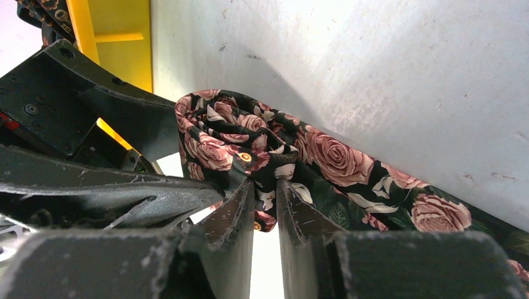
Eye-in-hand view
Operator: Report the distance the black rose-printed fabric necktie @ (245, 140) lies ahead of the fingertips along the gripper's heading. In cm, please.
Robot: 1.2 cm
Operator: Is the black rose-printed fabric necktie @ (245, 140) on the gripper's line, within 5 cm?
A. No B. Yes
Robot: B
